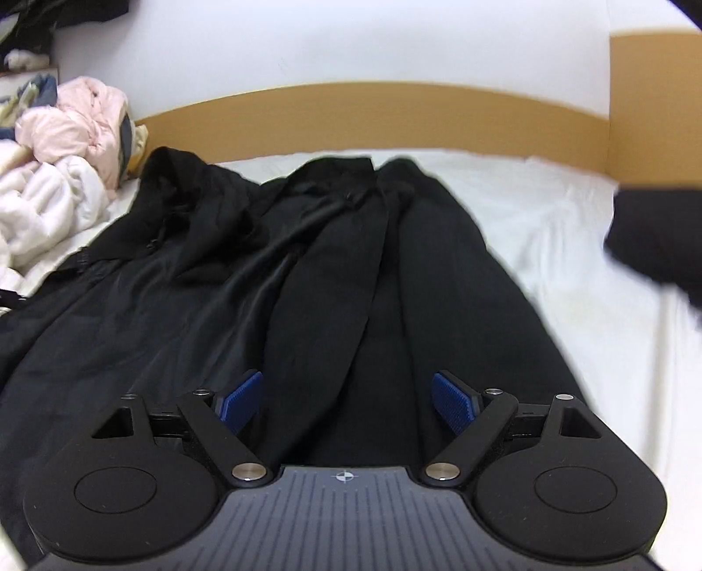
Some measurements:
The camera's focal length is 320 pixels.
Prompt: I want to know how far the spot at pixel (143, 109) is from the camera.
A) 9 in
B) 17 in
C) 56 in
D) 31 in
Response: D

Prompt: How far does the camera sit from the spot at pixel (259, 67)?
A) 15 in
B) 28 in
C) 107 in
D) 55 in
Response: B

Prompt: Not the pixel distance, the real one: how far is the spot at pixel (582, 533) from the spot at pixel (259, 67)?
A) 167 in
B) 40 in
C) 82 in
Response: B

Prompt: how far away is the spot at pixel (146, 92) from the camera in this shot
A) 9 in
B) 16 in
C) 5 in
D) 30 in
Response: D

